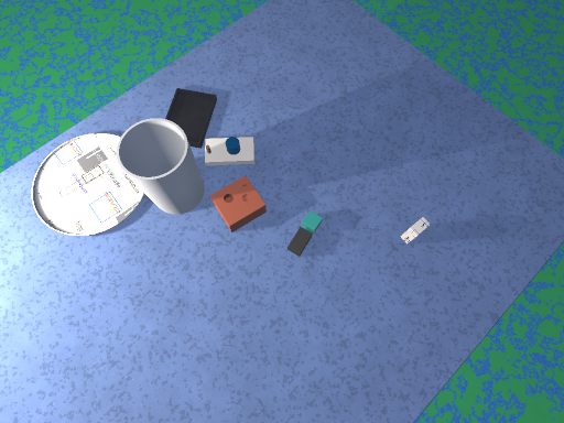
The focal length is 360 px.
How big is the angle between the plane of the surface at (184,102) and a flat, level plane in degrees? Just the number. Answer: 0
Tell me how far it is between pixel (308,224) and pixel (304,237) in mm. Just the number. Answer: 29
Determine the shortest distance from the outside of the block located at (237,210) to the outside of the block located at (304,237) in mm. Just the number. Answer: 81
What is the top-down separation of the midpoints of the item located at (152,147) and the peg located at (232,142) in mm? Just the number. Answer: 152
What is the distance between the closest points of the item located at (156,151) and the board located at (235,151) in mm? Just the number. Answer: 26
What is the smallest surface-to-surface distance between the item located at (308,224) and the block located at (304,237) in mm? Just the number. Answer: 7
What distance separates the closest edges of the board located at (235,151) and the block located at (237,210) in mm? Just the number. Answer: 49
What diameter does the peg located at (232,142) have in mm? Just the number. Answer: 31
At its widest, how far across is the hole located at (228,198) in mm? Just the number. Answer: 20
